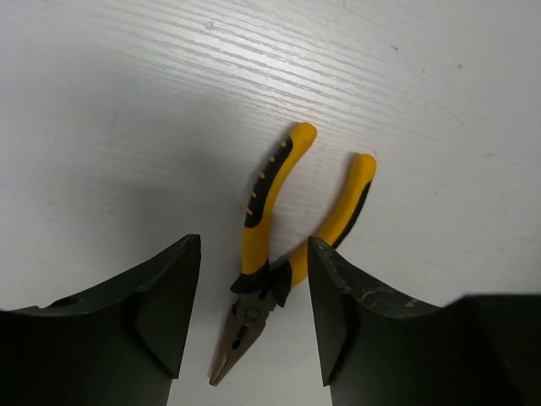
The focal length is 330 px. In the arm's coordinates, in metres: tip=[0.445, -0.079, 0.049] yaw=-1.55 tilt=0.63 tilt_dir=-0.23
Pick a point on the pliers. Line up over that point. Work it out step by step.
Pliers: pixel (264, 285)
Spot straight below the gripper: (246, 227)
Gap right in the picture: about 0.009 m
Gap up in the picture: about -0.036 m
Picture right, in the arm's axes = (cos(yaw), sin(yaw)) = (cos(-1.55), sin(-1.55)) = (0.021, -1.000)
Picture up, in the arm's axes = (-sin(yaw), cos(yaw)) = (1.000, 0.021)
Move = gap right * picture right + gap up * picture up = 0.009 * (0.021, -1.000) + (-0.036) * (1.000, 0.021) = (-0.036, -0.010) m
Goal = tip + move = (0.445, -0.079) + (-0.036, -0.010) = (0.409, -0.089) m
Distance to move = sqrt((-0.036)^2 + (-0.010)^2) = 0.037 m
Lined up before moving (within 0.02 m)? 0.037 >= 0.02, so no
